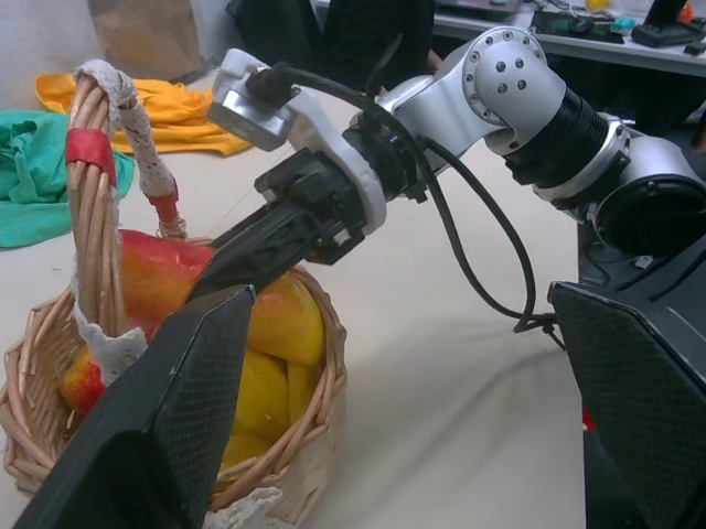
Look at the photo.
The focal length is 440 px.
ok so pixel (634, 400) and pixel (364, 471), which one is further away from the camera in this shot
pixel (364, 471)

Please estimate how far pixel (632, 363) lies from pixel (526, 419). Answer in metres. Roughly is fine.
0.28 m

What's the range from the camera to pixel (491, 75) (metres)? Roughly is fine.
0.23 m

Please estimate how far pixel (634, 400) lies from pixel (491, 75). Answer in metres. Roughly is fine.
0.21 m

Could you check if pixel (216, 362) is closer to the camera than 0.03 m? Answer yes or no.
no

